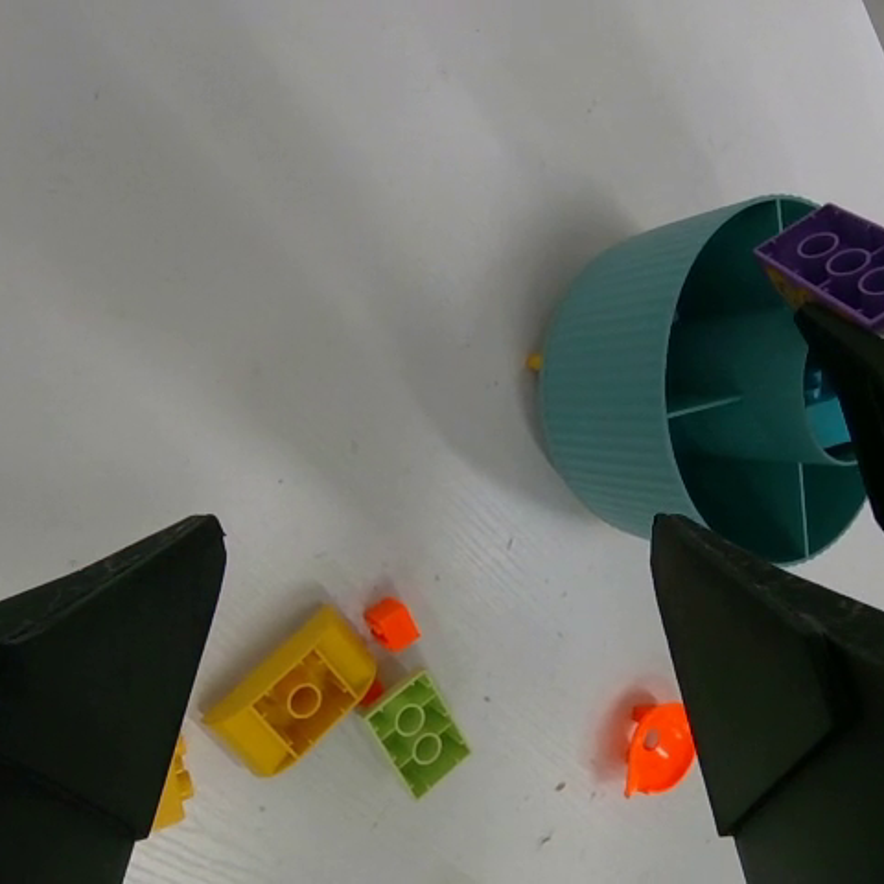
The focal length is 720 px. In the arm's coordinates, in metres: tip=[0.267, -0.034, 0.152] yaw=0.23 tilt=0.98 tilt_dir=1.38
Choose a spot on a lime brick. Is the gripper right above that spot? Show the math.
Lime brick: at (417, 733)
Spot straight below the gripper: (246, 487)
Gap right in the image ≈ 0.064 m
Gap up in the image ≈ -0.103 m
Image right, in the arm's axes = (cos(yaw), sin(yaw)) = (cos(0.23), sin(0.23)) = (0.974, 0.228)
Image up, in the arm's axes = (-sin(yaw), cos(yaw)) = (-0.228, 0.974)
Move = gap right · image right + gap up · image up = 0.064 · (0.974, 0.228) + (-0.103) · (-0.228, 0.974) = (0.086, -0.086) m
New position = tip + move = (0.267, -0.034) + (0.086, -0.086) = (0.353, -0.120) m
Distance to move = √(0.086² + (-0.086)²) = 0.122 m
Lined up (within 0.02 m)? 0.122 ≥ 0.02, so no
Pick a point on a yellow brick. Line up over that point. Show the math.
Yellow brick: at (295, 689)
Spot straight below the gripper: (246, 487)
Gap right in the image ≈ 0.013 m
Gap up in the image ≈ -0.074 m
Image right, in the arm's axes = (cos(yaw), sin(yaw)) = (cos(0.23), sin(0.23)) = (0.974, 0.228)
Image up, in the arm's axes = (-sin(yaw), cos(yaw)) = (-0.228, 0.974)
Move = gap right · image right + gap up · image up = 0.013 · (0.974, 0.228) + (-0.074) · (-0.228, 0.974) = (0.030, -0.069) m
New position = tip + move = (0.267, -0.034) + (0.030, -0.069) = (0.297, -0.103) m
Distance to move = √(0.030² + (-0.069)²) = 0.075 m
Lined up to begin with (within 0.02 m)? 0.075 ≥ 0.02, so no
